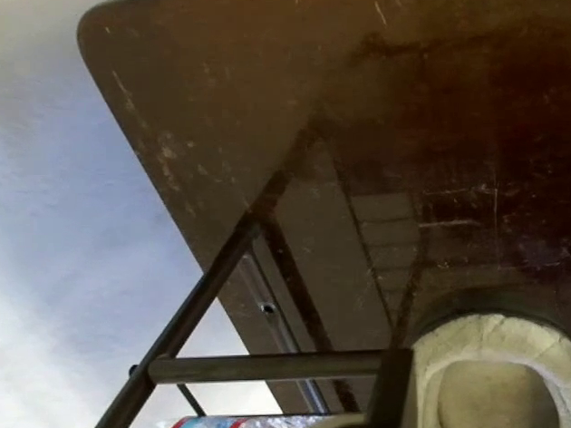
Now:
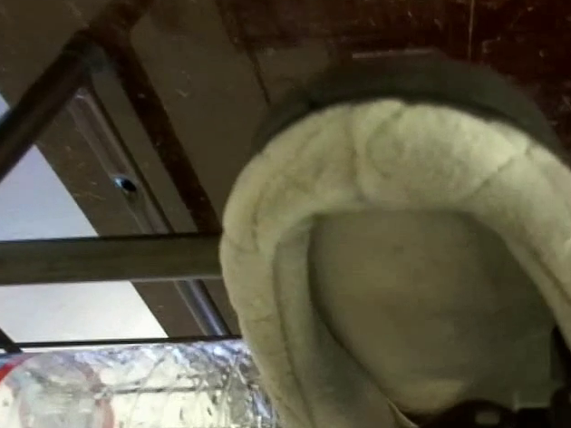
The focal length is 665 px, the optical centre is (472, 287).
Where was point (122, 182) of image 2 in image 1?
[265, 307]
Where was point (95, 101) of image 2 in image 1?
[252, 257]
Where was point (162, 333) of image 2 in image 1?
[279, 409]
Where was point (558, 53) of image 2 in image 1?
[555, 221]
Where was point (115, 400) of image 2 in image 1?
out of view
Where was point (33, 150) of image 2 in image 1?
hidden
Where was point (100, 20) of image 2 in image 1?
[259, 207]
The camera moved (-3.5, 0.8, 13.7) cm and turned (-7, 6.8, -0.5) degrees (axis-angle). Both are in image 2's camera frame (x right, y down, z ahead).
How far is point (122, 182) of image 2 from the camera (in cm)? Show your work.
Same point in image 1: (265, 307)
Lens distortion: small
With the camera's turn undone = (265, 307) rotated by (7, -6.8, 0.5) degrees = (174, 222)
Parallax in x = 174 − 122 = 52 px
Pixels from centre = 174 − 472 = -298 px
Depth = (focal length × move right − pixels from centre × move ahead) ÷ parallax = (665 × (-3.5) − (-298) × 13.7) ÷ 52 = (-2327.5 − (-4082.6)) ÷ 52 = 1755.1 ÷ 52 = 33.8 cm
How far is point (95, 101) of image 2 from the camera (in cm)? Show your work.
Same point in image 1: (252, 257)
Lens distortion: small
With the camera's turn undone = (252, 257) rotated by (7, -6.8, 0.5) degrees = (157, 169)
Parallax in y = 169 − 101 = 68 px
Pixels from centre = 169 − 287 = -118 px
Depth = (focal length × move down − pixels from centre × move ahead) ÷ parallax = (665 × 0.8 − (-118) × 13.7) ÷ 68 = (532 − (-1616.6)) ÷ 68 = 2148.6 ÷ 68 = 31.6 cm
